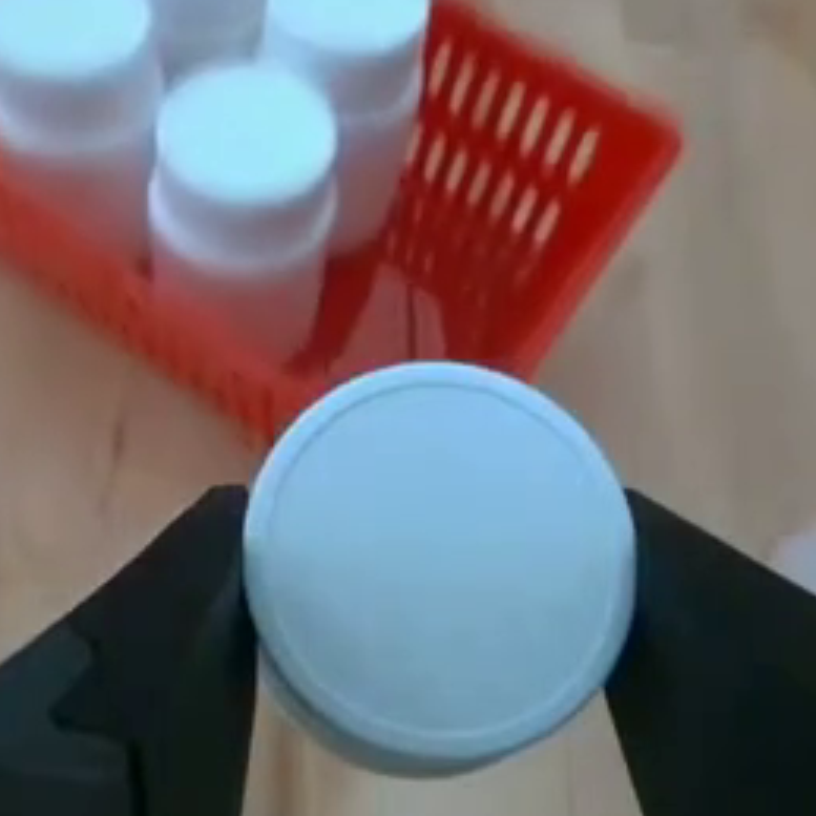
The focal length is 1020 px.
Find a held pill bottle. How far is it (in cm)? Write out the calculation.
Position in the image: (436, 565)
Edges: (439, 363), (439, 776)
Size in pixels = 776 - 363 = 413 px
True size ≈ 3.7 cm
Depth = focal length · true size / size in pixels = 1020 · 3.7 / 413 = 9.1 cm
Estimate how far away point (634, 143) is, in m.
0.23
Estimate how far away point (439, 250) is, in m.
0.28
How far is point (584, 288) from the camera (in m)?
0.21
